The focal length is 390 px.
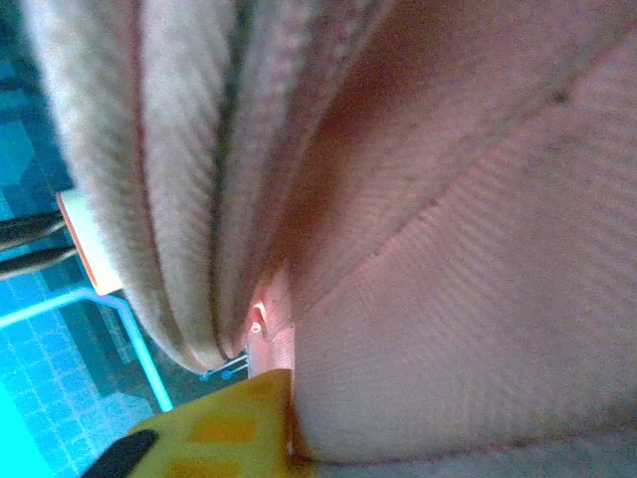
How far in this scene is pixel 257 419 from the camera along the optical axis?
6.8 centimetres

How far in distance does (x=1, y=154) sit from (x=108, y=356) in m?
0.36

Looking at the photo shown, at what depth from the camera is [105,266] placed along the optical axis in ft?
1.49

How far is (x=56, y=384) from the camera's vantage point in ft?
2.08

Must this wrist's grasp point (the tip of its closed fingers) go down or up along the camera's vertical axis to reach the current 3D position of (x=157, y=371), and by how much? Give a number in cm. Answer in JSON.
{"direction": "down", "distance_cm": 20.0}

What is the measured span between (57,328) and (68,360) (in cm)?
5.9

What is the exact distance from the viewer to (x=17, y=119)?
0.59 meters

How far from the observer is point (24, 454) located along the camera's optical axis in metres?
0.62

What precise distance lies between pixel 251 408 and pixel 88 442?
2.532 feet

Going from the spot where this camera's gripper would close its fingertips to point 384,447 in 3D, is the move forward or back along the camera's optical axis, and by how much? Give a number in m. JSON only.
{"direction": "back", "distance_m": 0.036}

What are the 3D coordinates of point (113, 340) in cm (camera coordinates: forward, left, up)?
(66.8, 35.6, -16.8)

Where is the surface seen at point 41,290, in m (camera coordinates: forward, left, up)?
(0.616, 0.445, -0.075)

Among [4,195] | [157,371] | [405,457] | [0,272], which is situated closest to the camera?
[405,457]

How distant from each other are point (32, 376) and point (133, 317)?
171mm

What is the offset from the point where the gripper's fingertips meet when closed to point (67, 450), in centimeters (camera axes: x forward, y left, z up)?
(55.6, 42.7, -31.5)

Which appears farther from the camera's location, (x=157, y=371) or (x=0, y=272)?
(x=157, y=371)

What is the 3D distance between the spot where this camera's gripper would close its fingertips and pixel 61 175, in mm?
684

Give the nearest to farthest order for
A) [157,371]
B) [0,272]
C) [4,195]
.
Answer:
[0,272], [4,195], [157,371]

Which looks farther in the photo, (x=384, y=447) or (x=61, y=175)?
(x=61, y=175)

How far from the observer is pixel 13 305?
602 millimetres

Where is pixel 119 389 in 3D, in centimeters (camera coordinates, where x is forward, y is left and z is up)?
(67.9, 35.2, -25.8)

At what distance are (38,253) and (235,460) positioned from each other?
51.9 cm

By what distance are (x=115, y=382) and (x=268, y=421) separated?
732mm

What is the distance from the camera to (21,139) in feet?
1.94

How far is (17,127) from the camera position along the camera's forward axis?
58.8 cm

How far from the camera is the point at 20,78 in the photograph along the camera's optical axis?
0.58 m
